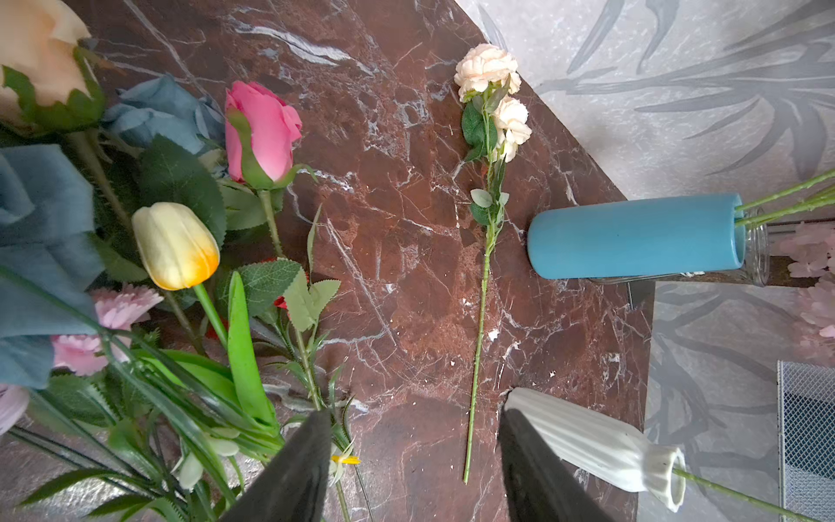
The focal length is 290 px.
Distance from the fingertips to the pale peach spray seen at (490, 91): 14 in.
Distance from the fingertips to the white ribbed vase seen at (591, 440): 12 in.
Distance from the fingertips to the blue vase seen at (633, 238): 14 in.
